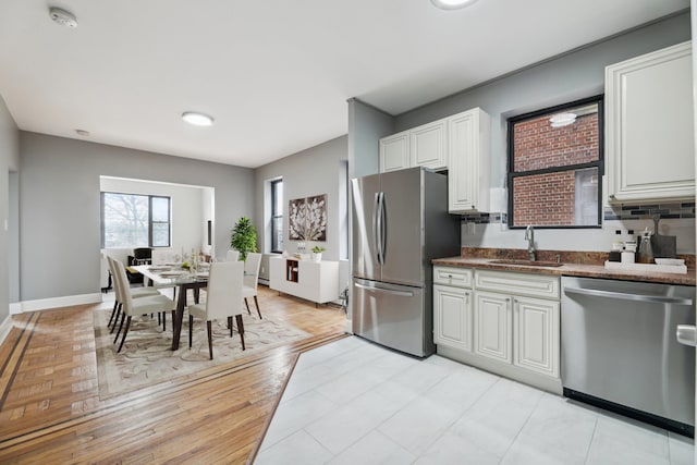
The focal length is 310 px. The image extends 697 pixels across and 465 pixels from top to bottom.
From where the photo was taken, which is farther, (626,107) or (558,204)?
(558,204)

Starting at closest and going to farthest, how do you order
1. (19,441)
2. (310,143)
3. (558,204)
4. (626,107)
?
1. (19,441)
2. (626,107)
3. (558,204)
4. (310,143)

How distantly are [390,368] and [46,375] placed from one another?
2.85 m

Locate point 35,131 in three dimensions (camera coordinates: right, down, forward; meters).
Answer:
(-4.65, -1.50, 4.59)

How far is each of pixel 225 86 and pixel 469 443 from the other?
3651 millimetres

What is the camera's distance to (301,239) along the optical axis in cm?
579

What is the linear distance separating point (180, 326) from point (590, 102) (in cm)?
424

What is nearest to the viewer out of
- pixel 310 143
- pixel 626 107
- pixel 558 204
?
pixel 626 107

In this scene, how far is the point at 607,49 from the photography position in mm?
2416

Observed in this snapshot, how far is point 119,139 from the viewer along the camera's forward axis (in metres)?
5.00

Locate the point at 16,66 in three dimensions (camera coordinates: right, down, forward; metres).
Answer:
(-3.02, -1.51, 2.82)

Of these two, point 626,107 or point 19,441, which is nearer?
point 19,441

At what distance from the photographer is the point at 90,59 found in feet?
8.83

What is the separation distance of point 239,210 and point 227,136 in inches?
94.1

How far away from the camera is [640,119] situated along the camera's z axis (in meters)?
2.04

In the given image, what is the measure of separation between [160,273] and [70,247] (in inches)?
103

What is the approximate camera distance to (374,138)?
371cm

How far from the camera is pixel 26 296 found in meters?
4.55

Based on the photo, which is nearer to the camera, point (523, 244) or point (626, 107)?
point (626, 107)

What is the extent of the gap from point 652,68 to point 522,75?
1.01m

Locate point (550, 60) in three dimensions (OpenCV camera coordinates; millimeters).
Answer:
(1752, -1492, 2684)

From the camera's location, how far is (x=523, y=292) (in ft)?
7.63

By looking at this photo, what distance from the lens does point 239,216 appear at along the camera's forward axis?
696 centimetres
